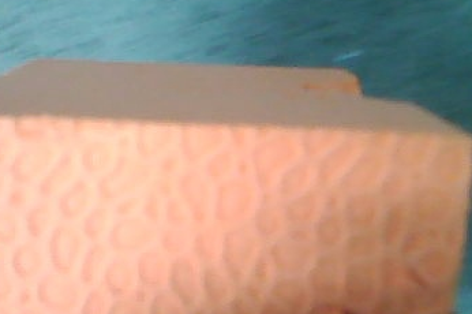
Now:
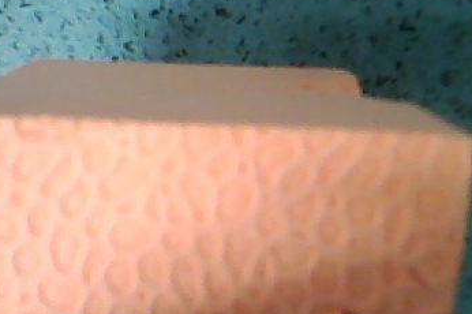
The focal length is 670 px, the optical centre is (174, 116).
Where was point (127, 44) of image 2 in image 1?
out of view
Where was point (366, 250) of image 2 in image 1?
moved
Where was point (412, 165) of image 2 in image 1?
moved
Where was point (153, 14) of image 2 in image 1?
out of view
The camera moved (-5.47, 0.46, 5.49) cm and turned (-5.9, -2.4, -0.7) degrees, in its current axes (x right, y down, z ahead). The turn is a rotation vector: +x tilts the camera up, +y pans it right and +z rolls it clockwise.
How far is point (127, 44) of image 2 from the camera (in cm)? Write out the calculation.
Same point in image 1: out of view, so can't triangulate
Depth ≈ 16.0 cm
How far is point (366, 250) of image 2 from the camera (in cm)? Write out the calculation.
Same point in image 1: it moved, so can't triangulate
Depth ≈ 7.1 cm
